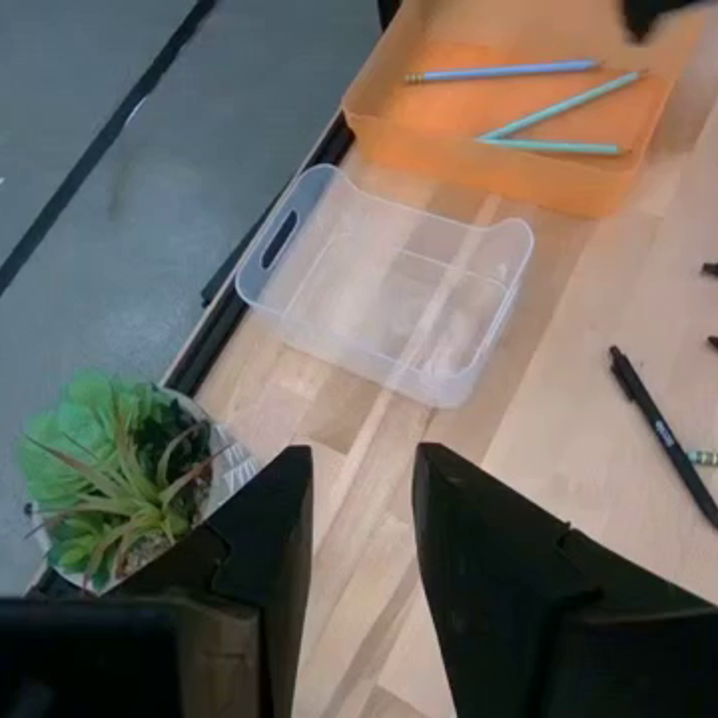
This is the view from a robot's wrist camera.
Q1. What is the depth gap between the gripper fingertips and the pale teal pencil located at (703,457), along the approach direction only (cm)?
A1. About 29.8cm.

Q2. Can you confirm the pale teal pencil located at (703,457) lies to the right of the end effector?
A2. Yes.

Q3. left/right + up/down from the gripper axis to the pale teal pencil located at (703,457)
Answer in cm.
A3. Right 26.5cm, then down 15.6cm.

